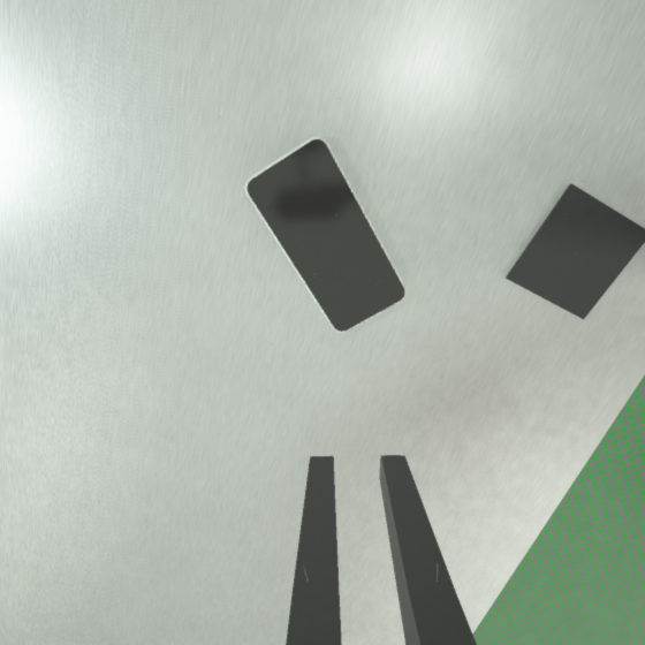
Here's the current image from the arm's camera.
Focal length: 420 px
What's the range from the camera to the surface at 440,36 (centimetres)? It's about 31.5 cm away.
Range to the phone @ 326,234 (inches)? Estimated at 14.2 in.
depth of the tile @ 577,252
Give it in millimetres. Around 382 mm.
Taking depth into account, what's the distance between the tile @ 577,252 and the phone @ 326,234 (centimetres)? Close to 22.8 cm.
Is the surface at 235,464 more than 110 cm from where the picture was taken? no
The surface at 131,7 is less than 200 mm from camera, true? no
